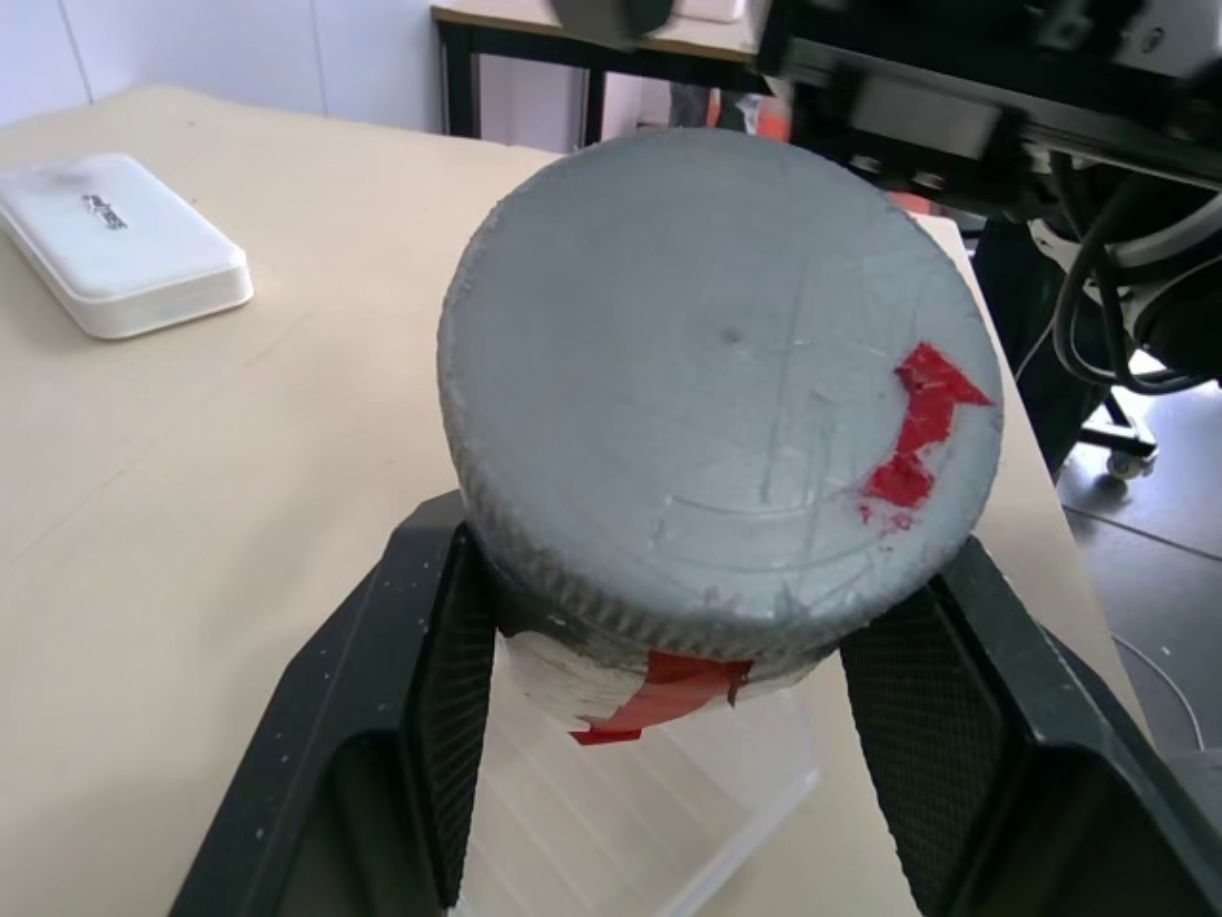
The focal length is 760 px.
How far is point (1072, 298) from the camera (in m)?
0.265
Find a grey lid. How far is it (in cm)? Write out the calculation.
Pixel: (680, 323)
Edges: (445, 420), (996, 365)
Size in the image = sqrt((996 - 445)^2 + (420 - 365)^2) = 554 px
Actual size: about 4.8 cm
Depth = focal length * actual size / size in the image = 760 * 4.8 / 554 = 6.6 cm
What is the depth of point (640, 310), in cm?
6.5
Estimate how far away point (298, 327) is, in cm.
38.6
